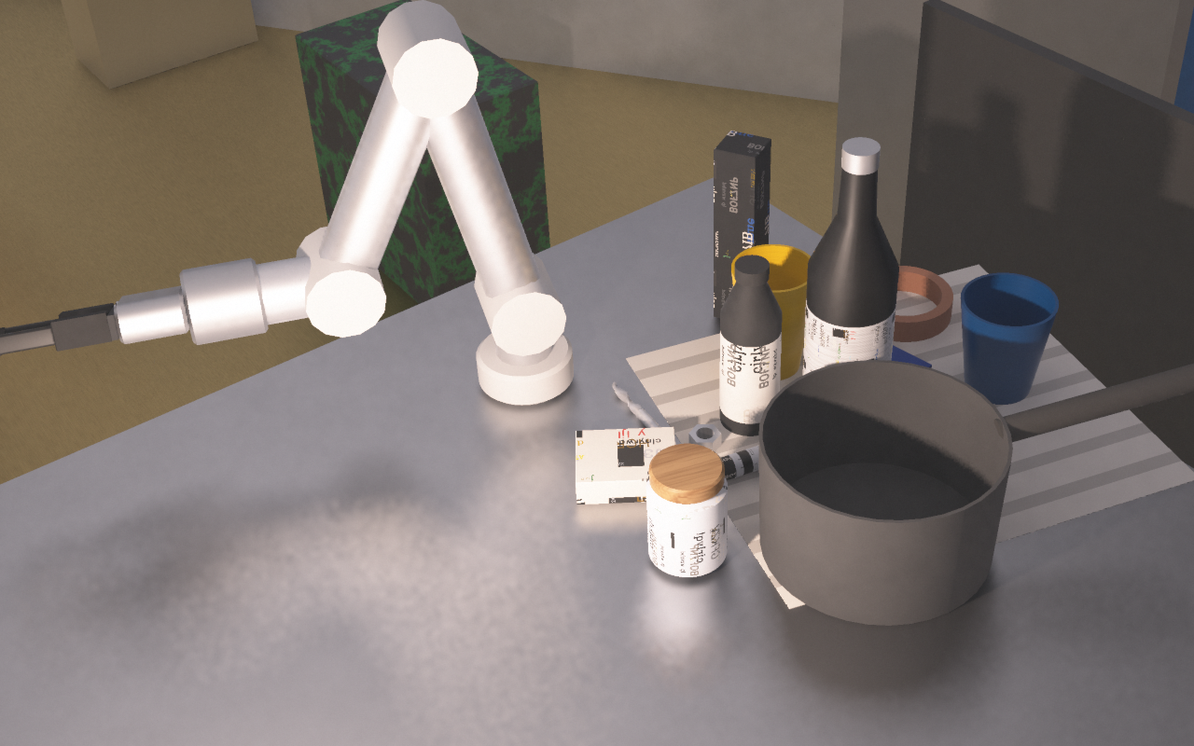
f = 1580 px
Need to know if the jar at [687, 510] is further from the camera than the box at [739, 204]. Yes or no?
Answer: No
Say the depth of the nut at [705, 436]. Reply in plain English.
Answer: The camera is 144 cm from the nut at [705, 436].
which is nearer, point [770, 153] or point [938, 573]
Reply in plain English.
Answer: It's point [938, 573].
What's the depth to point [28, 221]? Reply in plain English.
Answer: Looks like 358 cm.
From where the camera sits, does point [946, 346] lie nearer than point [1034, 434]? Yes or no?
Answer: No
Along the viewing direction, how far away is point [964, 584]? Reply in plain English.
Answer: About 125 cm.
